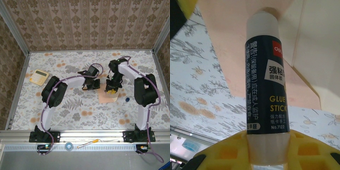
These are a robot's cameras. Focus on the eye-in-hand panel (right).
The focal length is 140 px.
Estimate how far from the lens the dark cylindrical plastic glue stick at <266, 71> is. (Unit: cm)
8.1 centimeters
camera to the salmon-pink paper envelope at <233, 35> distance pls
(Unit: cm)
12.1 centimeters
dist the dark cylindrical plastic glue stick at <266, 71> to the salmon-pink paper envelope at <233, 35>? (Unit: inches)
2.3 inches
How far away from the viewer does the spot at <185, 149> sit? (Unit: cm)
54.0 centimeters
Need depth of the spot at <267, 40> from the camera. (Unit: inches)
3.3 inches
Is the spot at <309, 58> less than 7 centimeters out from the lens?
no
